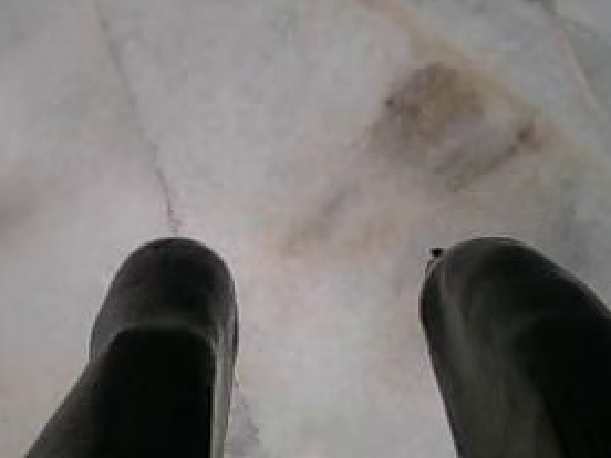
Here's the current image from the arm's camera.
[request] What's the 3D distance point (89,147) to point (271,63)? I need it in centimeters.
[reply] 15 cm
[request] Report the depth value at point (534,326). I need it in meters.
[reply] 0.08 m
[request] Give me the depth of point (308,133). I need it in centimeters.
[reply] 67 cm
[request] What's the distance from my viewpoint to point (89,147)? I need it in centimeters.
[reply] 65 cm
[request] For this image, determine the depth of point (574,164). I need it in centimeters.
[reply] 69 cm
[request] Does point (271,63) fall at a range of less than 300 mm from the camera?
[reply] No
